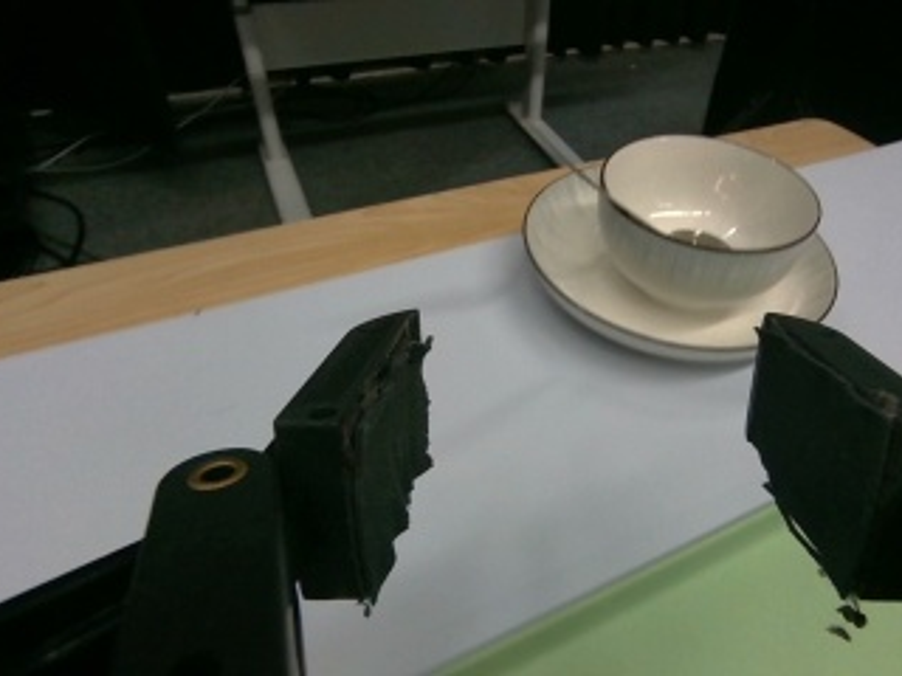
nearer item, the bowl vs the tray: the tray
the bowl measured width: 111 mm
